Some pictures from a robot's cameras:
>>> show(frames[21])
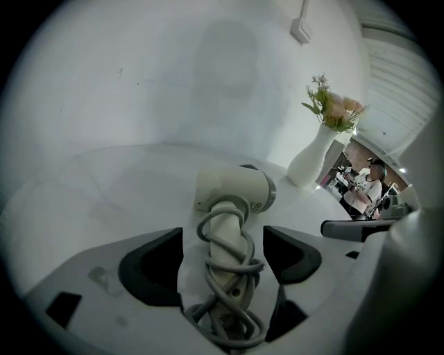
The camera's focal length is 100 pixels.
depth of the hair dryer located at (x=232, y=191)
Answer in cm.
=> The hair dryer located at (x=232, y=191) sits about 12.1 cm away.
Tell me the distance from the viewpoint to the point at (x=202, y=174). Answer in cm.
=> Around 12.2 cm.
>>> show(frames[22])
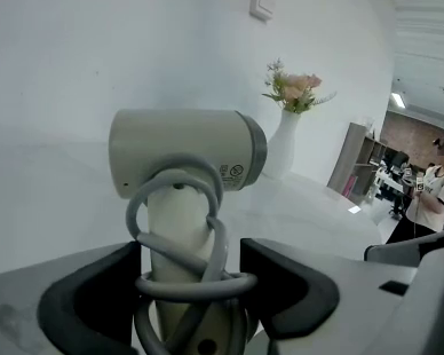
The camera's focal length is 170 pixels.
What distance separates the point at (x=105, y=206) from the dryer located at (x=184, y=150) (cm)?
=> That's roughly 20.5 cm.
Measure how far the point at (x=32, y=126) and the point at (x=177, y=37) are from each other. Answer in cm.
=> It comes to 53.4 cm.
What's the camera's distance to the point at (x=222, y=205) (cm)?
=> Depth: 33.3 cm.
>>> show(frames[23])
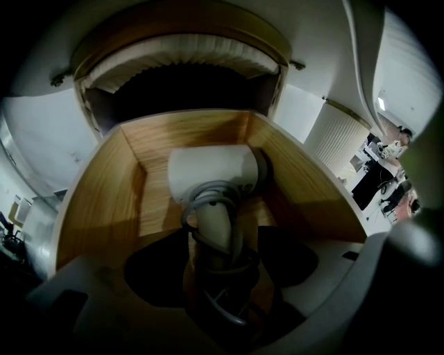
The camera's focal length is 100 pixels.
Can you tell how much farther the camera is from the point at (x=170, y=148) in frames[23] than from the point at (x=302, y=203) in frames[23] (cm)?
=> Looks like 6.1 cm.
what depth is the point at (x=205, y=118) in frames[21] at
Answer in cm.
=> About 29.5 cm from the camera.
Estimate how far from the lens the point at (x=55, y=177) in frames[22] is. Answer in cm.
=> The camera is 24.0 cm from the point at (x=55, y=177) in frames[22].
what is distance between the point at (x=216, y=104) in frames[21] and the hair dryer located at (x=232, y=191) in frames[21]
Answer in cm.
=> 28.6 cm or so.
